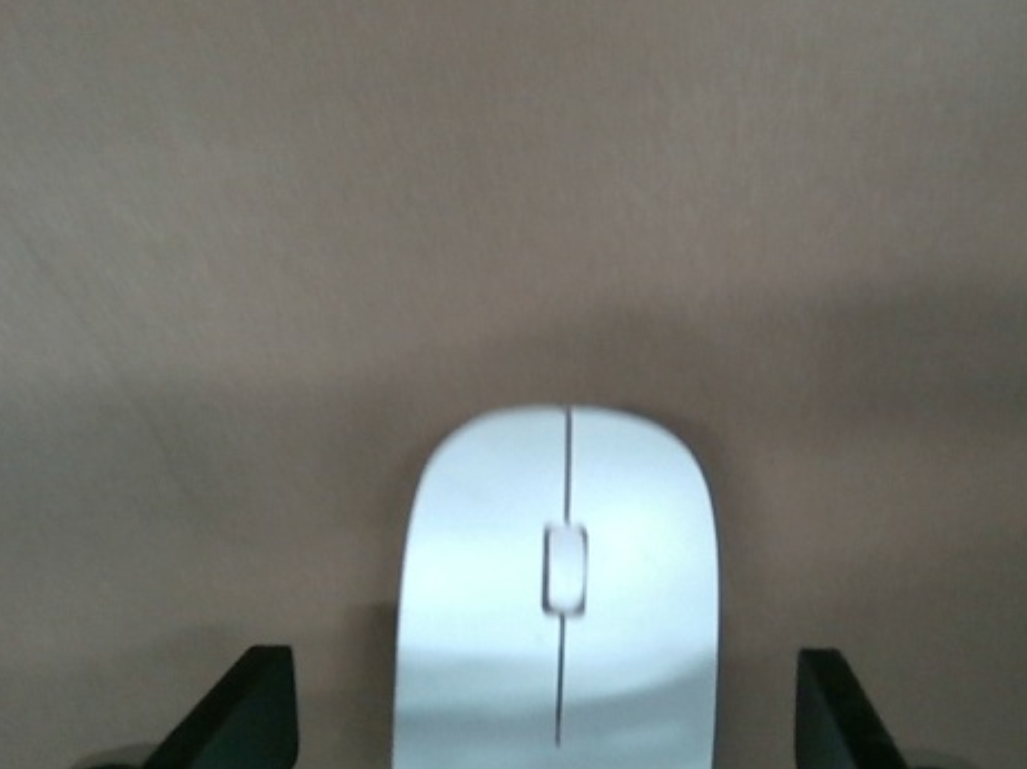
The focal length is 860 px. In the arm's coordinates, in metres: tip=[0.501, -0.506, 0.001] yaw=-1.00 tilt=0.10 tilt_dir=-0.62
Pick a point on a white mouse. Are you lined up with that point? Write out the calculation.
White mouse: at (554, 658)
Where the gripper would land: (546, 702)
Error right in the picture ~ 0.001 m
Error up in the picture ~ 0.015 m
Picture right, in the arm's axes = (cos(yaw), sin(yaw)) = (cos(-1.00), sin(-1.00)) = (0.540, -0.841)
Picture up, in the arm's axes = (-sin(yaw), cos(yaw)) = (0.841, 0.540)
Move = error right * picture right + error up * picture up = 0.001 * (0.540, -0.841) + 0.015 * (0.841, 0.540) = (0.013, 0.007) m
Target = tip + move = (0.501, -0.506) + (0.013, 0.007) = (0.514, -0.499) m
Distance to move = sqrt(0.013**2 + 0.007**2) = 0.015 m
Lined up (within 0.02 m)? 0.015 < 0.02, so yes
